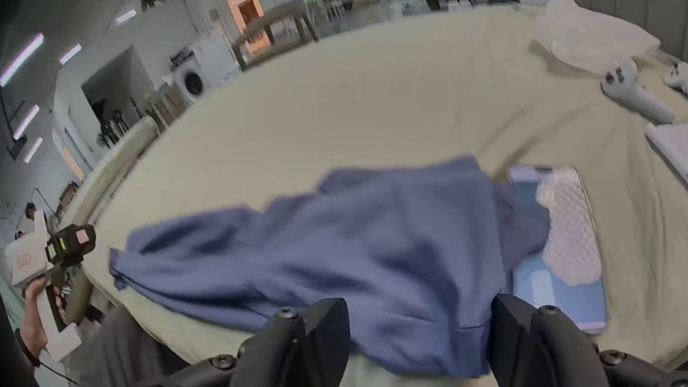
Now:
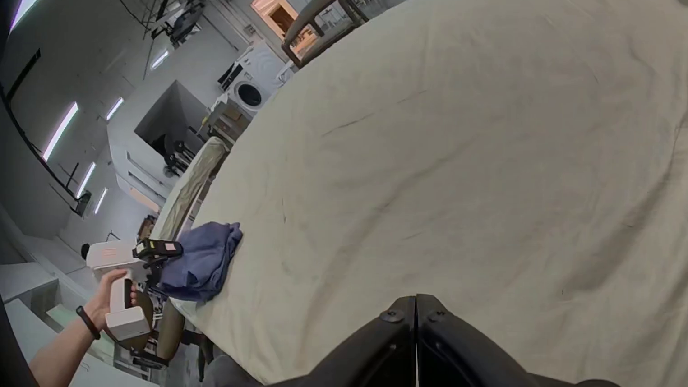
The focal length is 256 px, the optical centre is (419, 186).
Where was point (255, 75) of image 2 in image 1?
[203, 65]
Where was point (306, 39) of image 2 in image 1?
[260, 41]
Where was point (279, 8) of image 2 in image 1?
[249, 1]
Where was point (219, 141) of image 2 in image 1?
[153, 123]
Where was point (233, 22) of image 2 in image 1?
[202, 2]
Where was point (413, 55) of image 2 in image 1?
[314, 89]
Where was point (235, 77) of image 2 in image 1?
[185, 61]
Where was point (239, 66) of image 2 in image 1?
[191, 51]
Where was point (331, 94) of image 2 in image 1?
[249, 107]
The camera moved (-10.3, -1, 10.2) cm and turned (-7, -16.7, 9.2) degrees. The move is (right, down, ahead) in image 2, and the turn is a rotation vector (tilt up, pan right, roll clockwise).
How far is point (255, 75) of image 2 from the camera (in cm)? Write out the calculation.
Match in image 1: (203, 65)
Lens distortion: too large to triangulate
Depth ≈ 236.3 cm
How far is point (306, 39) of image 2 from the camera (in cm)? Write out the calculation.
Match in image 1: (260, 41)
Lens distortion: too large to triangulate
Depth ≈ 632.0 cm
